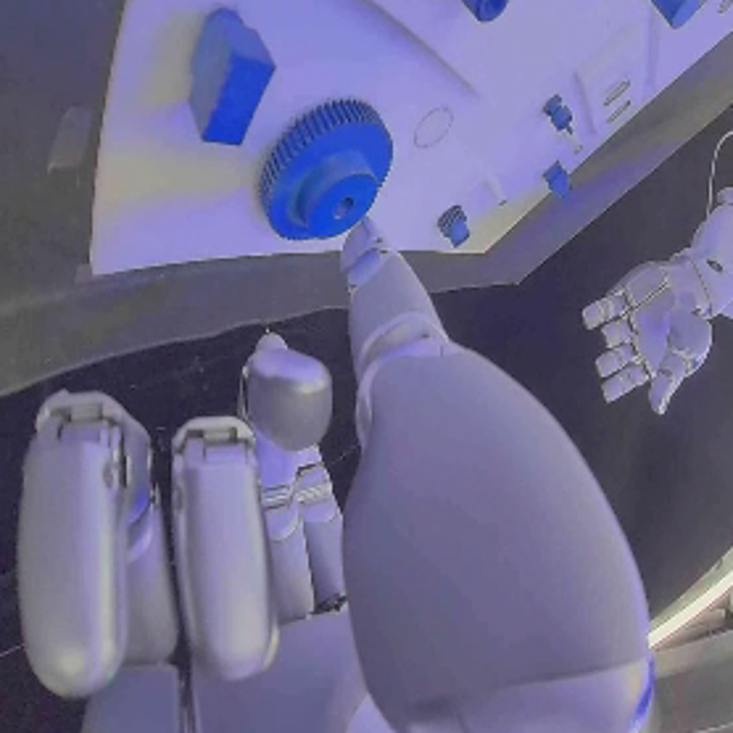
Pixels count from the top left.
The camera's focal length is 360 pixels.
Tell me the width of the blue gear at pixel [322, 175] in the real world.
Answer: 0.057 metres
